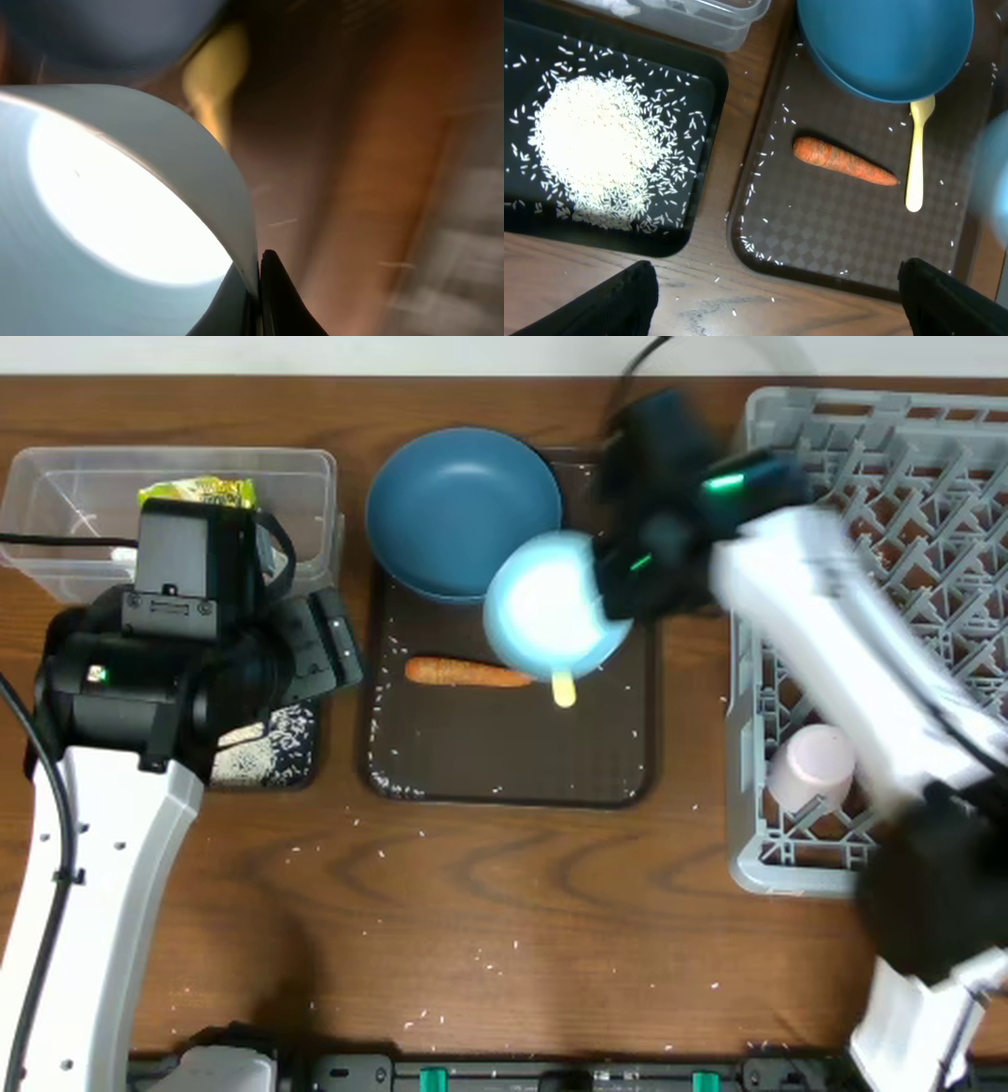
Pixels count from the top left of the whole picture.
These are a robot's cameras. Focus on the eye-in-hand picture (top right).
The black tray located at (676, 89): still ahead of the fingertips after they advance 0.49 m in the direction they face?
no

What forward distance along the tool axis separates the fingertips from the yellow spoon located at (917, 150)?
about 26.3 cm

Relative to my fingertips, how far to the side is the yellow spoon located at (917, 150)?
16.9 cm right

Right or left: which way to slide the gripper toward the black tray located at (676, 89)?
left

